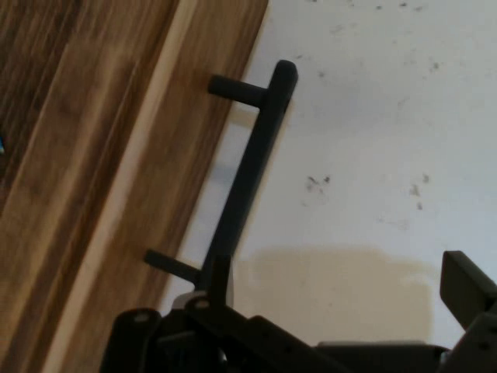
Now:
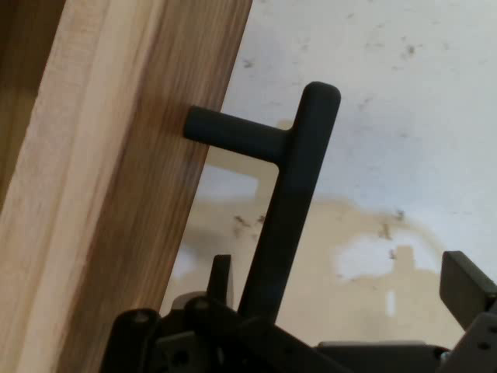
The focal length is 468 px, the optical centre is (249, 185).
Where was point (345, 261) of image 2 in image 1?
[385, 209]
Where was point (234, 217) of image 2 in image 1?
[308, 177]
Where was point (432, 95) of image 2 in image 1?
[453, 96]
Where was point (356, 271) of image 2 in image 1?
[392, 217]
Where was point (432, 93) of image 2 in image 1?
[453, 95]
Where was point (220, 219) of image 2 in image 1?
[298, 178]
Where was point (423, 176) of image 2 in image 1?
[444, 152]
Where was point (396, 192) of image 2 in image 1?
[424, 163]
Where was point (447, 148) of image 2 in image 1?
[462, 133]
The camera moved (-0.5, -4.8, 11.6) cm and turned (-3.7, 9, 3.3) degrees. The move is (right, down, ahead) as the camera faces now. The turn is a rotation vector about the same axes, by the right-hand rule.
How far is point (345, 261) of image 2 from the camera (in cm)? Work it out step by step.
Match in image 1: (385, 209)
Lens distortion: small
With the camera's turn undone = (385, 209) rotated by (3.7, -9, -3.3) degrees = (308, 173)
Parallax in y = 173 - 261 = -88 px
Pixels from centre = 173 - 185 = -12 px
Depth = (focal length × move down - pixels from centre × move ahead) / parallax = (468 × (-4.8) - (-12) × 11.6) / (-88) = (-2246.4 - (-139.2)) / (-88) = -2107.2 / (-88) = 23.9 cm
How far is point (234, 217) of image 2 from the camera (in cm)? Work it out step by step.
Match in image 1: (308, 177)
Lens distortion: small
With the camera's turn undone = (308, 177) rotated by (3.7, -9, -3.3) degrees = (233, 146)
Parallax in y = 146 - 217 = -71 px
Pixels from centre = 146 - 185 = -39 px
Depth = (focal length × move down - pixels from centre × move ahead) / parallax = (468 × (-4.8) - (-39) × 11.6) / (-71) = (-2246.4 - (-452.4)) / (-71) = -1794 / (-71) = 25.3 cm
